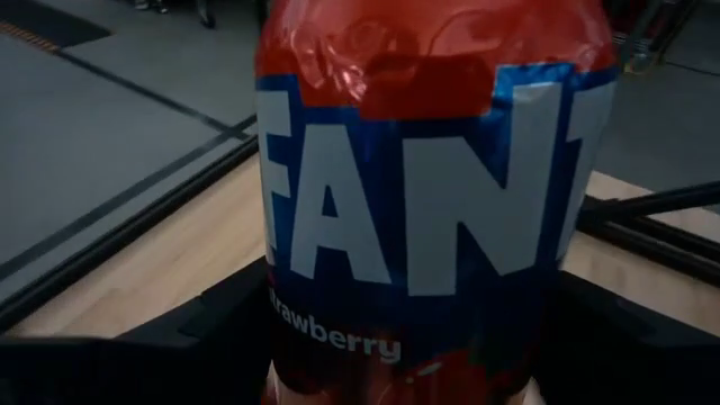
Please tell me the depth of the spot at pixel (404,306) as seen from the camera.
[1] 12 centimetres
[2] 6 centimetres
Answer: 2
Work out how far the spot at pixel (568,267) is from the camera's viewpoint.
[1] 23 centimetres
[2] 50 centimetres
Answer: 2
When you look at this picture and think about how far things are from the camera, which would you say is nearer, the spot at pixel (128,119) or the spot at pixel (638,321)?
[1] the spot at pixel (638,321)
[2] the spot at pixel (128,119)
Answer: 1
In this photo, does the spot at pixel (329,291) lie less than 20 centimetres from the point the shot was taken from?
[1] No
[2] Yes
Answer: 2
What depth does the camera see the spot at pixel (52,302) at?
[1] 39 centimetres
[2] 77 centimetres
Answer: 1
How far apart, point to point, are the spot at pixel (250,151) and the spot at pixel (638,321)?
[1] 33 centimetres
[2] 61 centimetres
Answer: 2
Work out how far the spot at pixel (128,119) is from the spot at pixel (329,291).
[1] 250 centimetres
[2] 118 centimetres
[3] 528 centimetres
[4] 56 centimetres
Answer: 1
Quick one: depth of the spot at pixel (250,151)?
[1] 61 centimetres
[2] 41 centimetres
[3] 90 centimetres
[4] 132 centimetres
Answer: 1
